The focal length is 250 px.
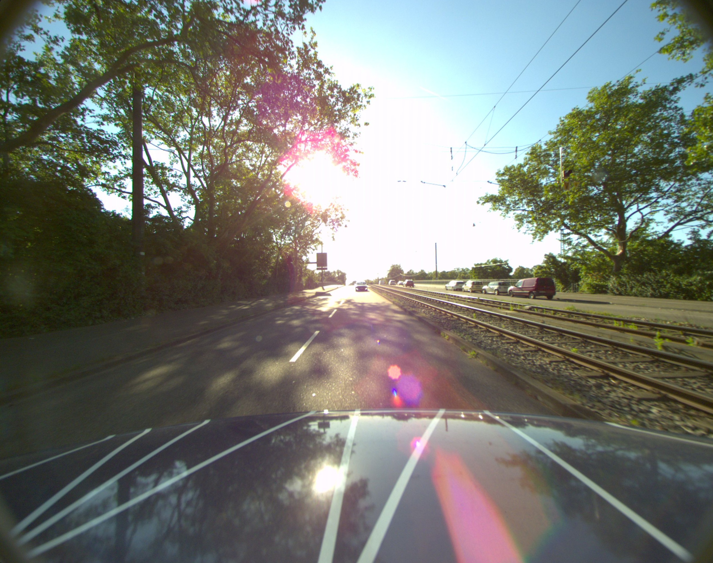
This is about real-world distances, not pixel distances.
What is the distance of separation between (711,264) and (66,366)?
28759mm

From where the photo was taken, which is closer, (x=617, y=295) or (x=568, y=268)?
(x=617, y=295)

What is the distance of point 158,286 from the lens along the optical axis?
11999mm

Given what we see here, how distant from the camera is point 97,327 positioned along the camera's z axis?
8698 mm

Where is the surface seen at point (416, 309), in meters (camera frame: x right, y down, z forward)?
(3.09, 1.30, 13.20)

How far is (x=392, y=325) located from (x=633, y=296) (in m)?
21.3

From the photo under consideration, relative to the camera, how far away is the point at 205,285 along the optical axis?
14900 mm

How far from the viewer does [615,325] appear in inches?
314

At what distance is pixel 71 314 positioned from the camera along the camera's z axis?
795 cm

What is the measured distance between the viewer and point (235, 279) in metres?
18.8

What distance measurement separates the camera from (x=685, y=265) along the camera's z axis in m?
17.1

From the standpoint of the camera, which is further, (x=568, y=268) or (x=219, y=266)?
(x=568, y=268)

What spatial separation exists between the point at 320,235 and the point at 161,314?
97.7 feet

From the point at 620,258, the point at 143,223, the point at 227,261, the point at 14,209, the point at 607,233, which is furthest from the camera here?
the point at 607,233

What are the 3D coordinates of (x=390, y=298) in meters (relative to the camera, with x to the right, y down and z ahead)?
(2.52, 1.14, 19.53)

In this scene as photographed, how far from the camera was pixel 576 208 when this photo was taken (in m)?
20.2

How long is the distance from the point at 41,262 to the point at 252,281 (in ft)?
48.5

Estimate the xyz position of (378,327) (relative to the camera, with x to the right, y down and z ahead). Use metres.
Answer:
(0.73, 1.53, 8.86)

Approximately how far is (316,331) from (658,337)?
945cm

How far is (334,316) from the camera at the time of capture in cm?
1176

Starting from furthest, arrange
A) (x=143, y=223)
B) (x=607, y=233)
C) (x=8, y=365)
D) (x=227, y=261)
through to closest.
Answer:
(x=607, y=233) > (x=227, y=261) > (x=143, y=223) > (x=8, y=365)

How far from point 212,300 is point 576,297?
91.3 ft
